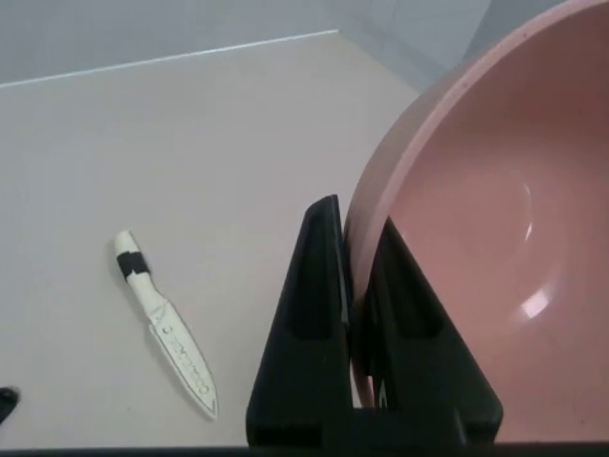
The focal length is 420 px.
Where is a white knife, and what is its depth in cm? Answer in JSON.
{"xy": [165, 323], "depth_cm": 37.0}
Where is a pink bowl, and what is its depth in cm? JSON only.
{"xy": [546, 241], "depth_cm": 16.1}
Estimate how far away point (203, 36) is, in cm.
67.2
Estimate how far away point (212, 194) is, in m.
0.501
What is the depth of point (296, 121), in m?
0.650
